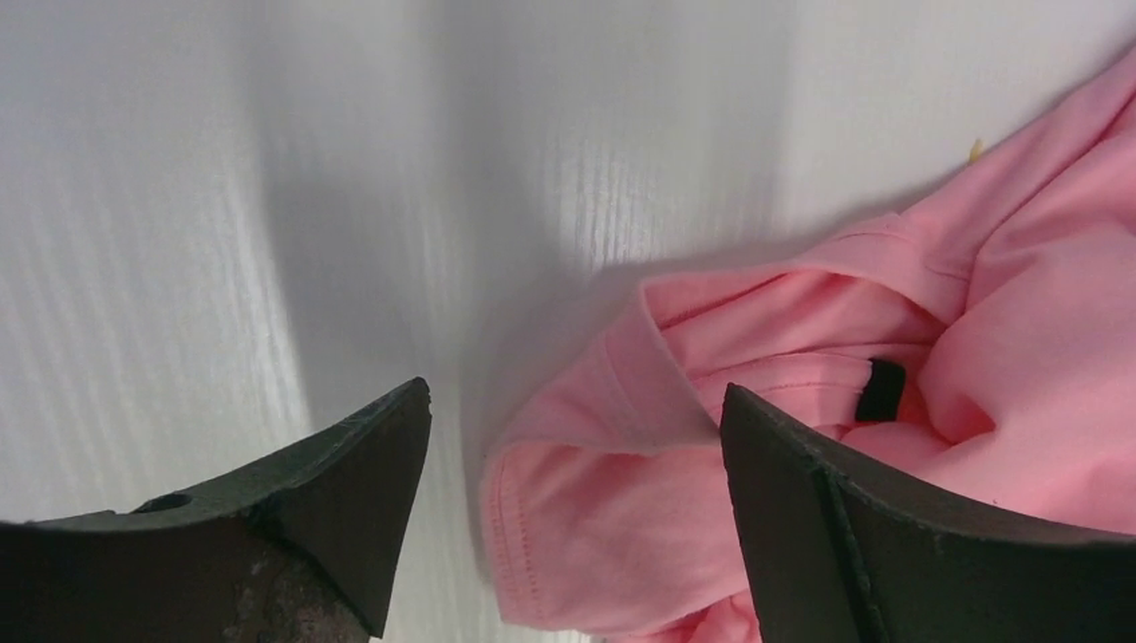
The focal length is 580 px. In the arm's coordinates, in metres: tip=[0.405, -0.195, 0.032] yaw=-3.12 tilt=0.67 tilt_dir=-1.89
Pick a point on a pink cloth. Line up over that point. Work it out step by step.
Pink cloth: pixel (975, 287)
Going straight down, the gripper lands at: (562, 378)
Offset right in the picture ≈ 0.131 m
Offset up in the picture ≈ 0.022 m
Picture right, in the arm's axes = (cos(yaw), sin(yaw)) = (cos(-3.12), sin(-3.12)) = (-1.000, -0.022)
Picture up, in the arm's axes = (-sin(yaw), cos(yaw)) = (0.022, -1.000)
Move = offset right * picture right + offset up * picture up = 0.131 * (-1.000, -0.022) + 0.022 * (0.022, -1.000) = (-0.131, -0.025) m
New position = tip + move = (0.405, -0.195) + (-0.131, -0.025) = (0.274, -0.220) m
Distance to move = sqrt((-0.131)^2 + (-0.025)^2) = 0.133 m
Lined up to begin with (within 0.02 m)? 0.133 >= 0.02, so no
